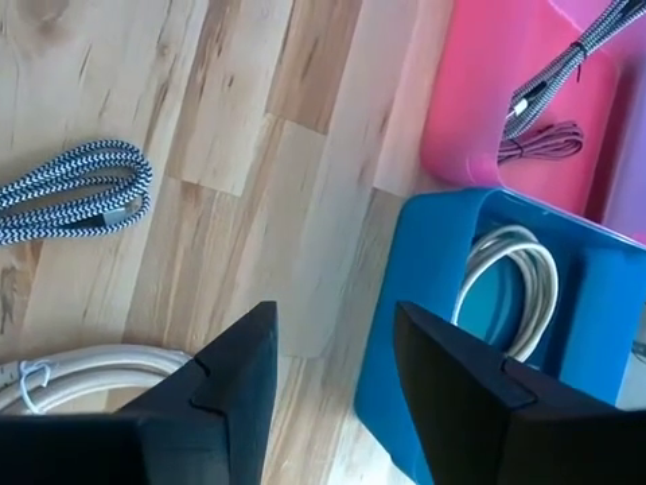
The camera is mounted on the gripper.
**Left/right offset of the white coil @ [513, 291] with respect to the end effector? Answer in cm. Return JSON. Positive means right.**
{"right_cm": 17.9}

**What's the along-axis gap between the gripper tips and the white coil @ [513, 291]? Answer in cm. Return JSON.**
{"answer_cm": 25.3}

